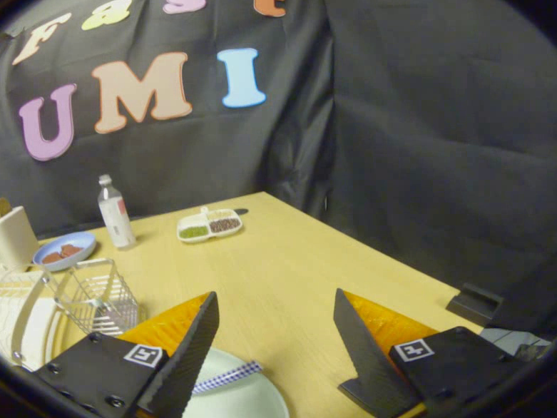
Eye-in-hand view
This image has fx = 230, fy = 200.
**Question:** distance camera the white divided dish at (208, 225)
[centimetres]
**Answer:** 53.6 cm

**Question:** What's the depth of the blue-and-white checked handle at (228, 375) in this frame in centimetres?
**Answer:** 16.8 cm

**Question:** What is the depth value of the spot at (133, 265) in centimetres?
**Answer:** 39.1 cm

